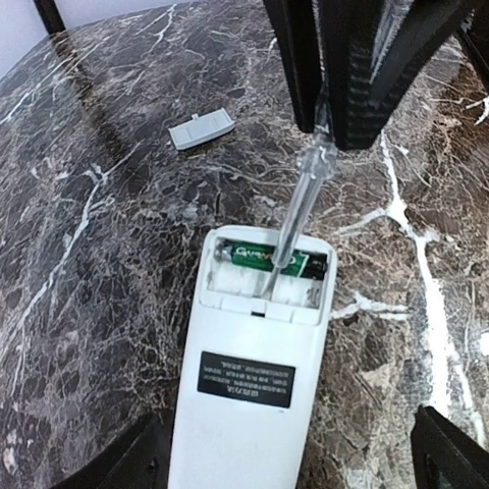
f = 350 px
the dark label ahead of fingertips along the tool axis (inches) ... 1.3
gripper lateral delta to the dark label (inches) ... left 0.9
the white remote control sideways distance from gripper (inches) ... left 0.5
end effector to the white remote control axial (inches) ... 1.6
